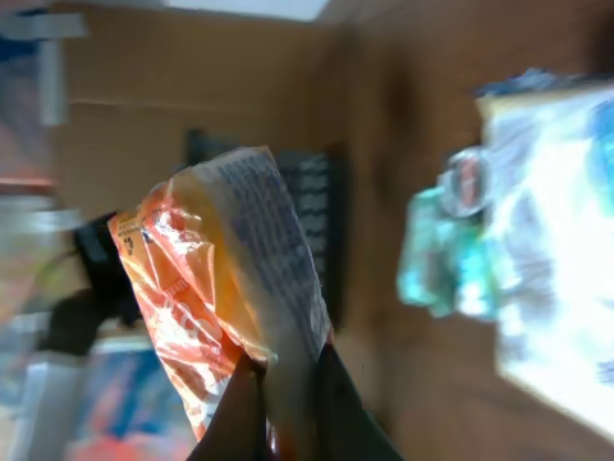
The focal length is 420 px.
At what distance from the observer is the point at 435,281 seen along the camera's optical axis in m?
0.41

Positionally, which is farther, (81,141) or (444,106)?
(81,141)

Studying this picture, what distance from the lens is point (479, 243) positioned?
33.7cm

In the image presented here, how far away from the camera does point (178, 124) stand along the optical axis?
976 millimetres

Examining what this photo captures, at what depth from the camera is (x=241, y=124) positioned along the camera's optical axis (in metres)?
1.01

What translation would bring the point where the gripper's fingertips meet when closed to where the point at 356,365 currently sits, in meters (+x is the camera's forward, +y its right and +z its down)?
(0.590, 0.086, 0.185)

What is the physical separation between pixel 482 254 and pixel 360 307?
354 mm

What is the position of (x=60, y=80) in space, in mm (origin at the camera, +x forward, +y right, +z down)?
(907, -566, -346)

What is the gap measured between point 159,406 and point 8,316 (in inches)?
17.87

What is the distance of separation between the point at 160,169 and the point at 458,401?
0.82 meters

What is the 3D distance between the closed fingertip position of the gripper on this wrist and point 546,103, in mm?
206

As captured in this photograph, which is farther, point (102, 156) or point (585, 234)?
point (102, 156)

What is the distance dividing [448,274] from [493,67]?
18.8 centimetres

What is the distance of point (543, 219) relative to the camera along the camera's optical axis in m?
0.24

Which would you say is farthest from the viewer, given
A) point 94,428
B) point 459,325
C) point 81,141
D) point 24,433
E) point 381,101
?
point 94,428

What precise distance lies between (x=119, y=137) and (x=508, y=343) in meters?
0.93

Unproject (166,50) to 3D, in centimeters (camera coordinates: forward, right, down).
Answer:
(94.1, -32.7, -42.0)

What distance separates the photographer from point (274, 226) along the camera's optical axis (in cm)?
9.3

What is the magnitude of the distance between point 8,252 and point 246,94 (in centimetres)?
69.7

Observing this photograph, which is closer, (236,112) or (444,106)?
(444,106)

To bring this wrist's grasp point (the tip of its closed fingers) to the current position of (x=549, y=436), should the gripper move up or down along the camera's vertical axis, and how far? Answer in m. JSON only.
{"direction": "down", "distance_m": 0.112}

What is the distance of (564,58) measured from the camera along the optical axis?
29.4 cm

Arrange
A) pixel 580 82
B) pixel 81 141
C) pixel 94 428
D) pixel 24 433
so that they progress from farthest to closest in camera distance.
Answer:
pixel 94 428
pixel 81 141
pixel 24 433
pixel 580 82

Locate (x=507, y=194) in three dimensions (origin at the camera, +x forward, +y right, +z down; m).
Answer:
(0.254, 0.118, -0.022)

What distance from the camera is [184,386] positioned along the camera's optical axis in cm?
10.6

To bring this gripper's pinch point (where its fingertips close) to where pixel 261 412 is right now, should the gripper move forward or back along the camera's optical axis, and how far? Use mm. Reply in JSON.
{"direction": "back", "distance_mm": 23}

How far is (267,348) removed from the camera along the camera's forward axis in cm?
8.3
